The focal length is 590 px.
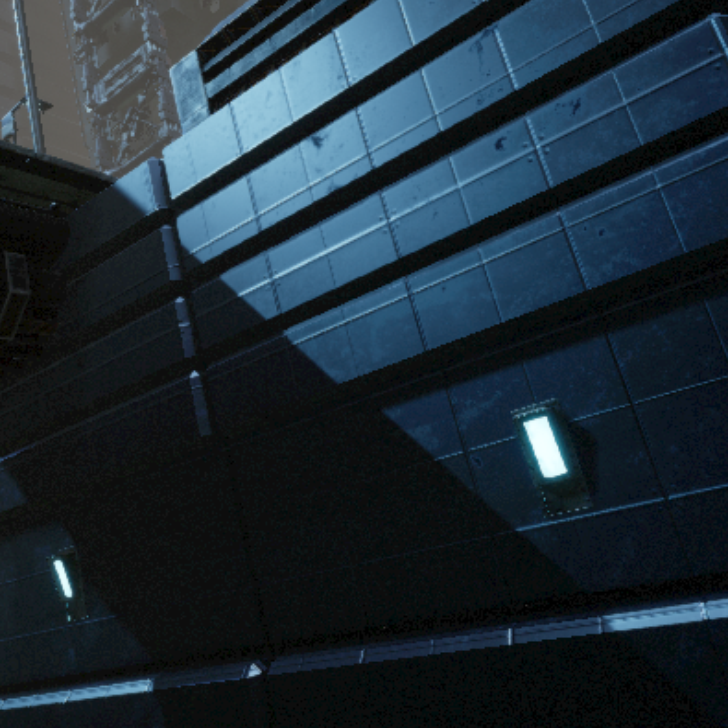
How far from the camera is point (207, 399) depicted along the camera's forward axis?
6918mm

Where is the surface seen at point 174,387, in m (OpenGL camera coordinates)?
(-2.16, -0.25, -7.04)

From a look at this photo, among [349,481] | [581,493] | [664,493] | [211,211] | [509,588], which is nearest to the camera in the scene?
[664,493]

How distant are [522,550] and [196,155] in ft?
18.2

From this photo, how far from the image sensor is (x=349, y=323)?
575 cm

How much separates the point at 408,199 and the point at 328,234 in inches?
36.7

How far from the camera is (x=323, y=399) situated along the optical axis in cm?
599

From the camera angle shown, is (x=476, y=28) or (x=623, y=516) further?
(x=476, y=28)

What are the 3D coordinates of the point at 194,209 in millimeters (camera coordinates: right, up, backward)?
(-1949, 1818, -6954)

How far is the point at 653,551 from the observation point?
4455mm

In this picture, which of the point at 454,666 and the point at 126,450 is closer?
the point at 454,666

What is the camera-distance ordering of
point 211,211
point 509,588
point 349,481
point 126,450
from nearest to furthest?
point 509,588 → point 349,481 → point 211,211 → point 126,450

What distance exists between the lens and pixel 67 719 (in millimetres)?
7862

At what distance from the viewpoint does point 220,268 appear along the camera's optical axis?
6887mm

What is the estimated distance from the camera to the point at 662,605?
14.3 ft

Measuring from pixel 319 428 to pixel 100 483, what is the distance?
11.3 feet

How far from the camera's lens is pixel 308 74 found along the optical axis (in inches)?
240

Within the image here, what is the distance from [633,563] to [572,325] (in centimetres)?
192

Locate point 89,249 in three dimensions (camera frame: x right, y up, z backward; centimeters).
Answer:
(-356, 152, -798)

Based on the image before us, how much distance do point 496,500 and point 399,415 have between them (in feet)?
3.95

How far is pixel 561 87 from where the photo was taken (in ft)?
15.8

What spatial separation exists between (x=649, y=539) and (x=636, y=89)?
351 cm

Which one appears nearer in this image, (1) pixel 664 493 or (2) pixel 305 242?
(1) pixel 664 493
